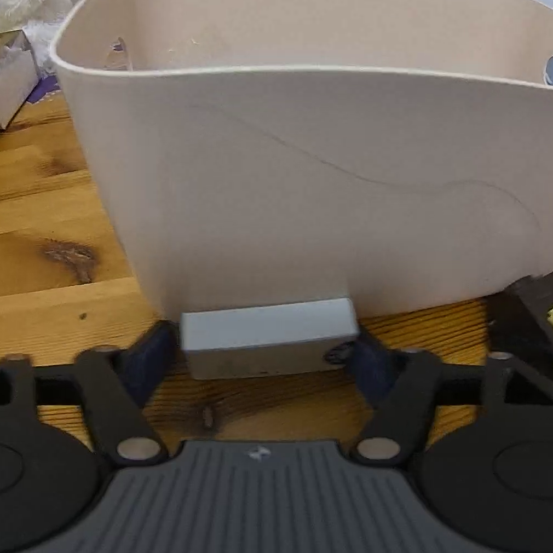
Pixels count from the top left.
The wooden table at <2, 225> lies at a distance from the large beige bin at <368, 180> of about 21.8cm.
Along the camera's viewing axis, the tissue box at <2, 76> is 28.5cm out.
At its longest, the small white box at <268, 338> measures roughly 5.9cm.
Measured in 3D, the distance from the small white box at <268, 338> to the tissue box at <2, 76> is 32.2cm.
